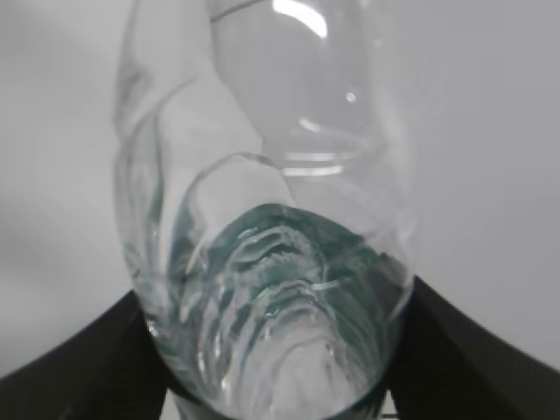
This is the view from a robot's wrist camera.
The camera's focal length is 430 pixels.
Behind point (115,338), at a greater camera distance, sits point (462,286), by 22.8 cm.
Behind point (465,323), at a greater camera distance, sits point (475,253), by 22.2 cm.
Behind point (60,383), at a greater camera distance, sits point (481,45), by 26.3 cm.
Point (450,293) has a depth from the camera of 31.1 cm.
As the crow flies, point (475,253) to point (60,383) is 29.6 cm.
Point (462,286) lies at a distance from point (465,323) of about 24.5 cm.
